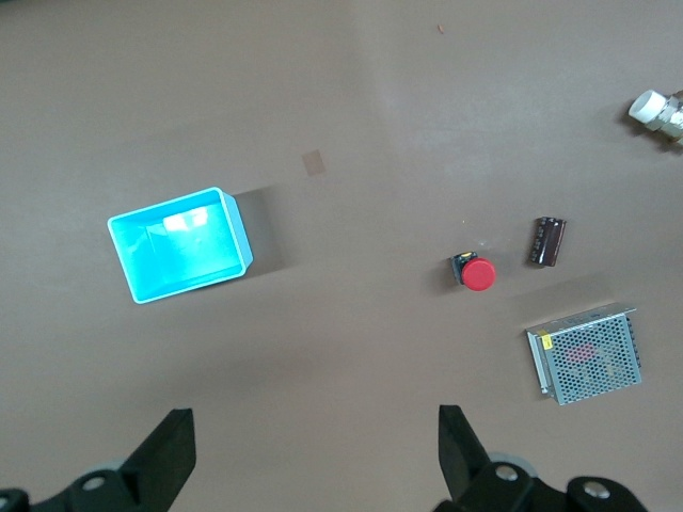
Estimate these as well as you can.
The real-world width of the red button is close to 4 cm.
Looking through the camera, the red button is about 48 cm away.
